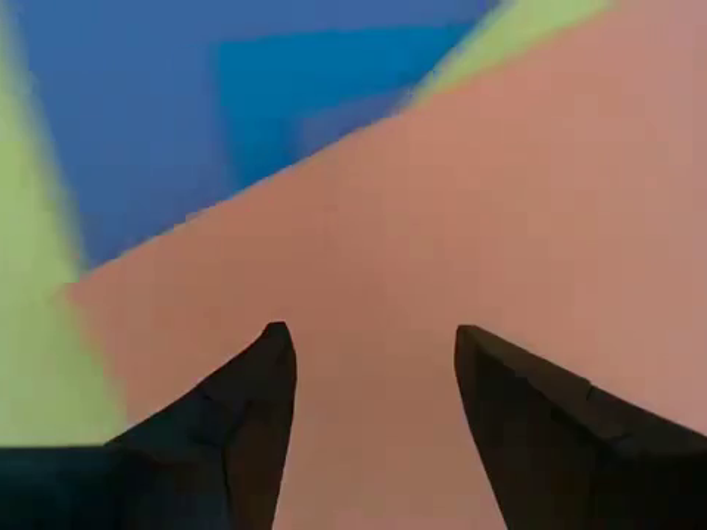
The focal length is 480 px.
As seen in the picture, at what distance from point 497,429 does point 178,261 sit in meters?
0.09

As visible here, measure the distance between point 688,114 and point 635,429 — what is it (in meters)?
0.14

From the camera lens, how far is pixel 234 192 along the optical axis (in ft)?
0.45

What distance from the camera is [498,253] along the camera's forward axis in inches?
5.72

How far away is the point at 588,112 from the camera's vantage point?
0.15 meters

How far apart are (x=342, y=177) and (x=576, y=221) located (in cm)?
7.3

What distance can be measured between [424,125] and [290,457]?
0.10m

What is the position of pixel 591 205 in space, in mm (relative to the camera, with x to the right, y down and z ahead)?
(73, -18, 150)

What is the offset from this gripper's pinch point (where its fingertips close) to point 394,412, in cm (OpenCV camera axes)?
(0.5, 2.4, 2.8)

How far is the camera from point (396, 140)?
144 millimetres

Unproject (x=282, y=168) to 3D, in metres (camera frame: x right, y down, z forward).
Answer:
(-0.021, -0.028, 0.138)

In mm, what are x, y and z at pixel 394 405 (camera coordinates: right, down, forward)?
(12, 40, 138)

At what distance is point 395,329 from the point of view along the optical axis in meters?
0.14

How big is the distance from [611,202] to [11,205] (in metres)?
0.18

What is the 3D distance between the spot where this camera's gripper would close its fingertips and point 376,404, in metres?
0.04

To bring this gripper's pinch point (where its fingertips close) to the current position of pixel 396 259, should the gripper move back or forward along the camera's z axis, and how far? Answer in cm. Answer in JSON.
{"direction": "forward", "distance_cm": 3.1}

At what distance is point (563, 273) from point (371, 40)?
0.300 ft

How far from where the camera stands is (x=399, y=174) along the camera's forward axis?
0.14m

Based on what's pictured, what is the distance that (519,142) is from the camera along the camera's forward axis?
149 millimetres

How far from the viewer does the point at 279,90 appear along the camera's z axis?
5.52 inches

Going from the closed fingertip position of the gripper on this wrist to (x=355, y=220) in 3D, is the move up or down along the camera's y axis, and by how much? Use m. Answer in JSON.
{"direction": "up", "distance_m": 0.032}

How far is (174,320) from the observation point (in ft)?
0.43
